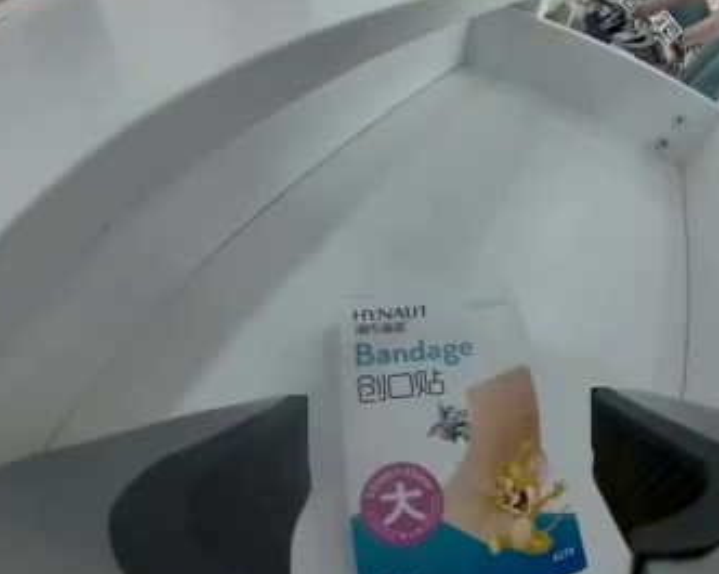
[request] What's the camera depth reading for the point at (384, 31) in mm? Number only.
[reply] 94
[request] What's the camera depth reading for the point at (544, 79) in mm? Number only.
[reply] 265
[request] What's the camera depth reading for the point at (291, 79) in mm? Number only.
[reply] 80
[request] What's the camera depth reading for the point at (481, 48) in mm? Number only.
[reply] 288
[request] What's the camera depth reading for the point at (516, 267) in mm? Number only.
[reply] 188
